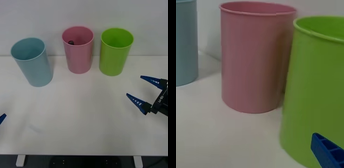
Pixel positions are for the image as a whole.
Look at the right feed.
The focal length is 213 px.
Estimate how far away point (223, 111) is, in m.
0.486
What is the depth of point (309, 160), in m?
0.341
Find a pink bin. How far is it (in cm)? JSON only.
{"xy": [255, 63], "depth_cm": 42.2}
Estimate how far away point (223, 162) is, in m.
0.356
